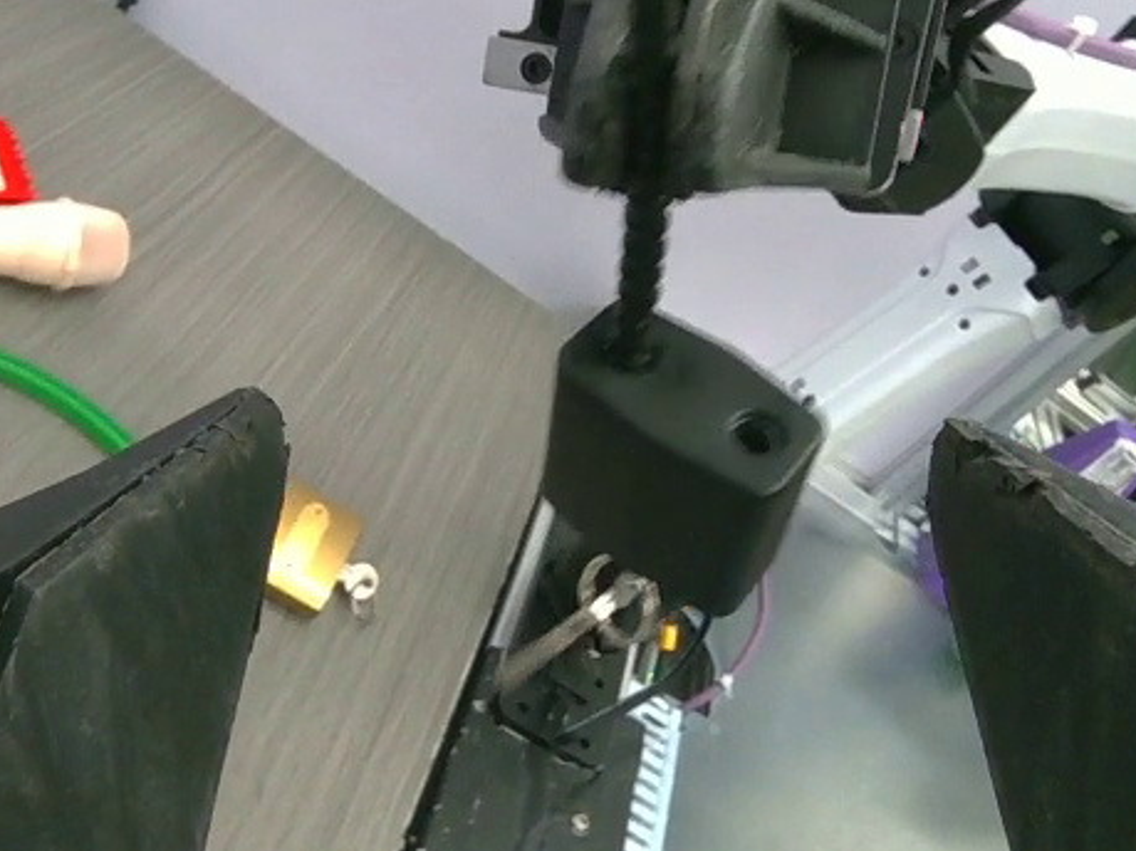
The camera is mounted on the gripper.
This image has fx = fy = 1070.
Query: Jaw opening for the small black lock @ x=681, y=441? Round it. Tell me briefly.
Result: The true width of the small black lock @ x=681, y=441 is 3 cm.
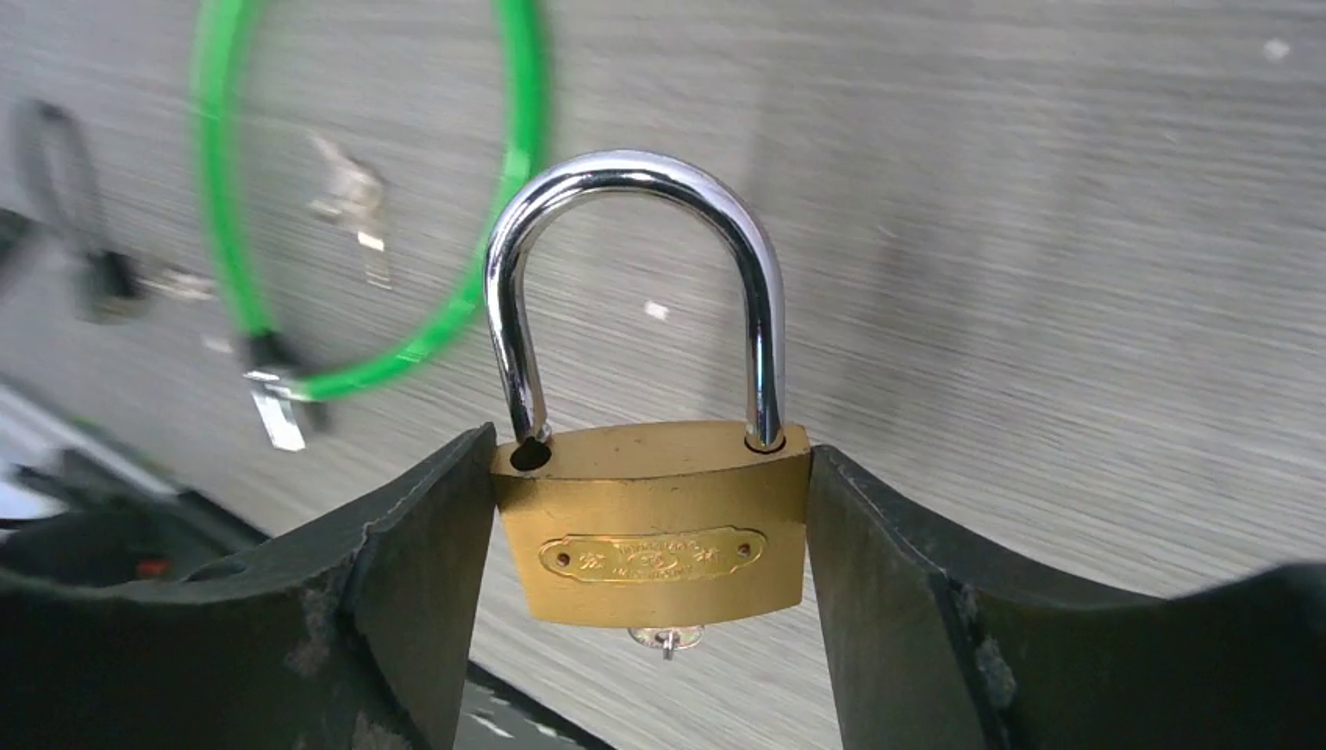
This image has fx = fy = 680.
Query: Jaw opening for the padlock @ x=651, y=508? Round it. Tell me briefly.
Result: The true width of the padlock @ x=651, y=508 is 5 cm.
